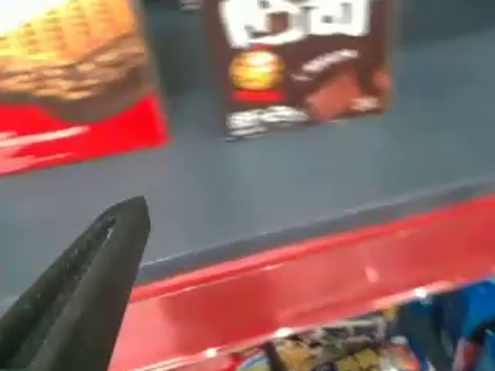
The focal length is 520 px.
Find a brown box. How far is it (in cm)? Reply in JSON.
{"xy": [299, 39], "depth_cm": 24.2}
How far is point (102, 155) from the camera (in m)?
0.270
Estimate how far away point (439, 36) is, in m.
0.345
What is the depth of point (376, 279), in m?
0.242
